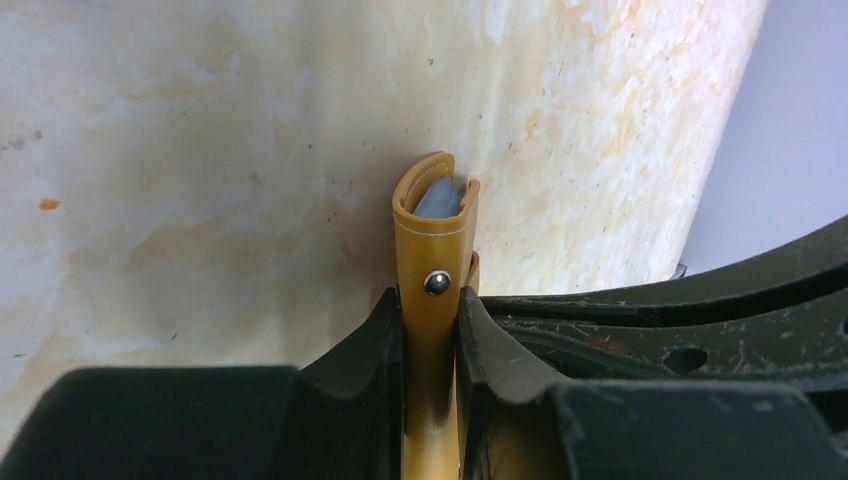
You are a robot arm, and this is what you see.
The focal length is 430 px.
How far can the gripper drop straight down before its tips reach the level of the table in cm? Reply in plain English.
I'd estimate 1.9 cm.
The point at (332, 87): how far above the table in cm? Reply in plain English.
It's 0.0 cm up.
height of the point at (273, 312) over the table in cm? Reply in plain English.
Its height is 0.0 cm.
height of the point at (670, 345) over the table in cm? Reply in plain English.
It's 9.1 cm up.
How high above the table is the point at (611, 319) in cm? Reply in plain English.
Its height is 7.3 cm.
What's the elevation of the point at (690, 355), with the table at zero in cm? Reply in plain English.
It's 9.5 cm up.
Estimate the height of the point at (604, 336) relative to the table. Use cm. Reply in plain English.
It's 7.5 cm up.
